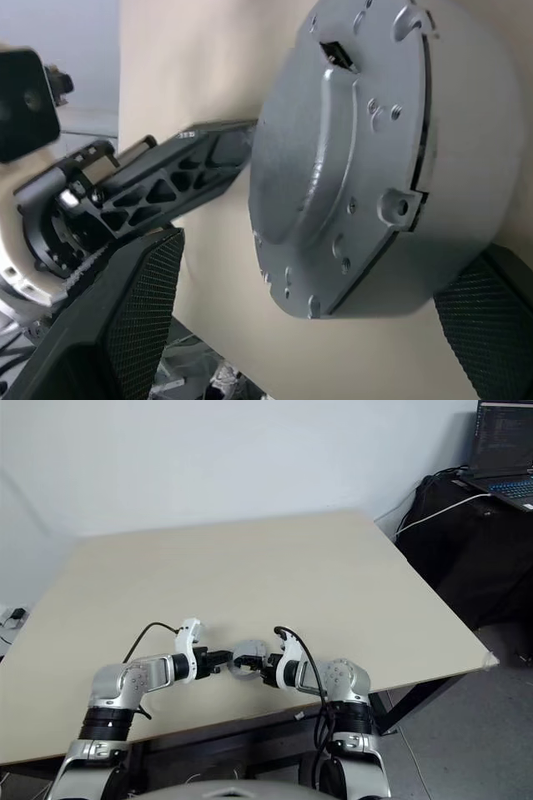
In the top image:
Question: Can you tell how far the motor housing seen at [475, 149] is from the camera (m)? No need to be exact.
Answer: 0.06 meters

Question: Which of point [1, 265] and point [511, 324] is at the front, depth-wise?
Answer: point [511, 324]

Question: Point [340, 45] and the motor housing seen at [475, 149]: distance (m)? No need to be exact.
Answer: 0.04 meters

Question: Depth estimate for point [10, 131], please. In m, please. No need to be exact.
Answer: 0.13 meters

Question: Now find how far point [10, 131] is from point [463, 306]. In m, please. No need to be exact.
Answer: 0.16 meters

